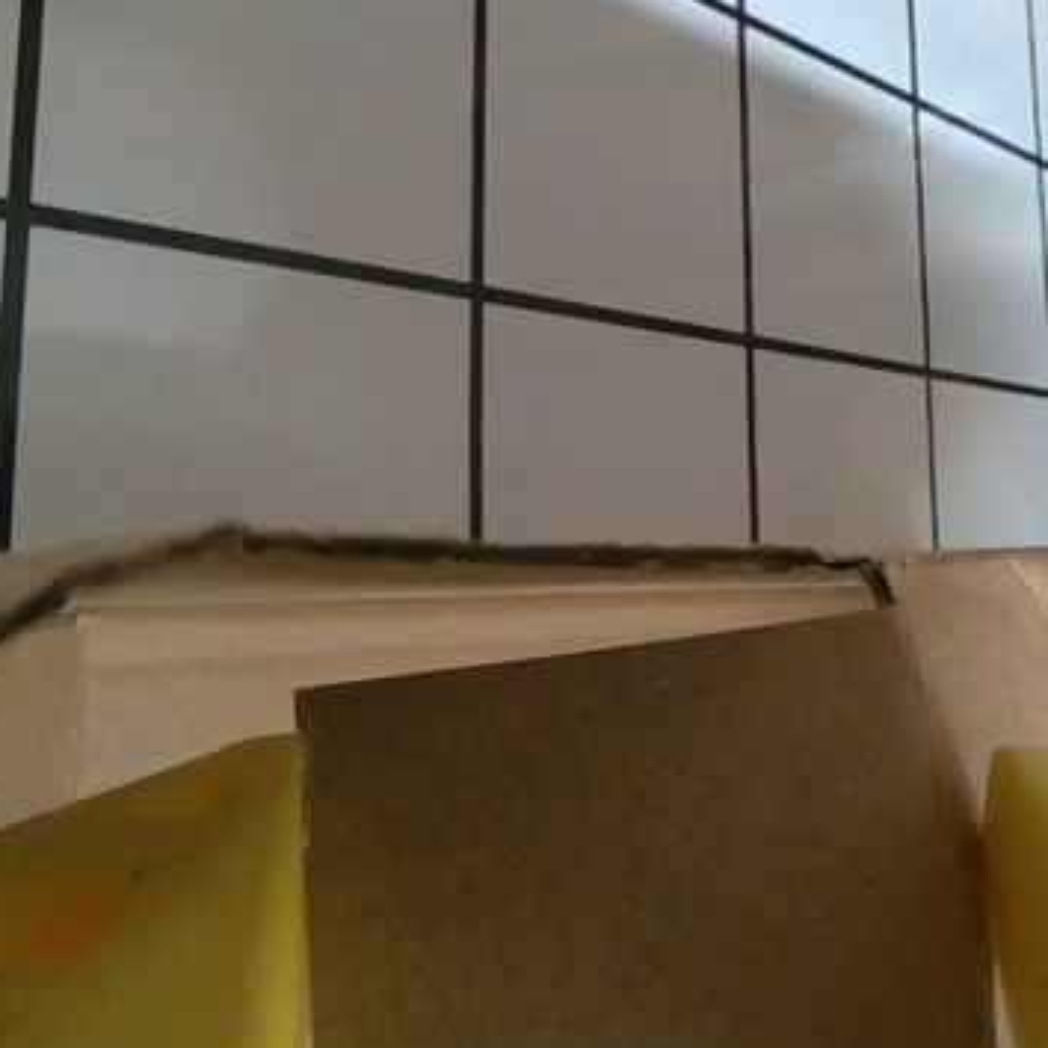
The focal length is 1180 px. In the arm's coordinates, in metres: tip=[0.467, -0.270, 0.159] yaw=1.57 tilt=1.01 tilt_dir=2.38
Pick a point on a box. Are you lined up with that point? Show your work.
Box: at (682, 854)
Where the gripper would land if lowered vertically: (657, 806)
Error right in the picture ~ -0.006 m (measured in the arm's xy plane; from this camera angle, the point appears right of the landing spot)
Error up in the picture ~ -0.002 m
Picture right, in the arm's axes = (cos(yaw), sin(yaw)) = (cos(1.57), sin(1.57)) = (0.001, 1.000)
Picture up, in the arm's axes = (-sin(yaw), cos(yaw)) = (-1.000, 0.001)
Move = error right * picture right + error up * picture up = -0.006 * (0.001, 1.000) + (-0.002) * (-1.000, 0.001) = (0.002, -0.006) m
New position = tip + move = (0.467, -0.270) + (0.002, -0.006) = (0.469, -0.276) m
Length of the move = sqrt(0.002**2 + (-0.006)**2) = 0.006 m
Lined up (within 0.02 m)? 0.006 < 0.02, so yes
